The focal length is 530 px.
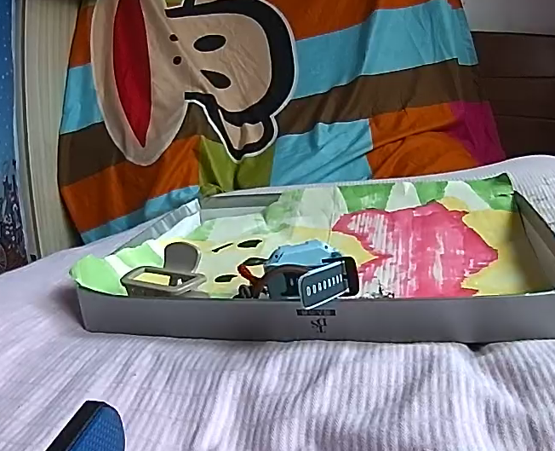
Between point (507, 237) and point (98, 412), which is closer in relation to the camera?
point (98, 412)

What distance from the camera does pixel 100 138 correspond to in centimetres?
150.3

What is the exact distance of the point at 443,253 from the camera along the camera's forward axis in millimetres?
433

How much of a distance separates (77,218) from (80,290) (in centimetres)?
125.9

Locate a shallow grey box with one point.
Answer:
(327, 326)

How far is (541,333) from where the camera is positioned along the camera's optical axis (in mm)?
279

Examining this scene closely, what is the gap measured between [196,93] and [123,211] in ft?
1.338

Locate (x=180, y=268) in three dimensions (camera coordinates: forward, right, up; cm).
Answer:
(37.4, -7.1, -3.1)

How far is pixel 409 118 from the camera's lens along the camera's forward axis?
1476mm

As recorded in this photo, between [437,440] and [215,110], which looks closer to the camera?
[437,440]

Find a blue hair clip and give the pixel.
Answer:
[302, 252]

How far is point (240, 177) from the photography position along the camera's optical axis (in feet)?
4.862

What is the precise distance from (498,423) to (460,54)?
1.573 m

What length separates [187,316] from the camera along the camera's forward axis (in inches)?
13.09

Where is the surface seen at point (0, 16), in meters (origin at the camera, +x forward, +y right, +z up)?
(1.154, -0.735, 0.547)

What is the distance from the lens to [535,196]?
0.501m

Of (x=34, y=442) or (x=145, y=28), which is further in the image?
(x=145, y=28)

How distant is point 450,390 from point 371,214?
296 mm

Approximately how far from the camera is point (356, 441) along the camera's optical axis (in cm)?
21.9
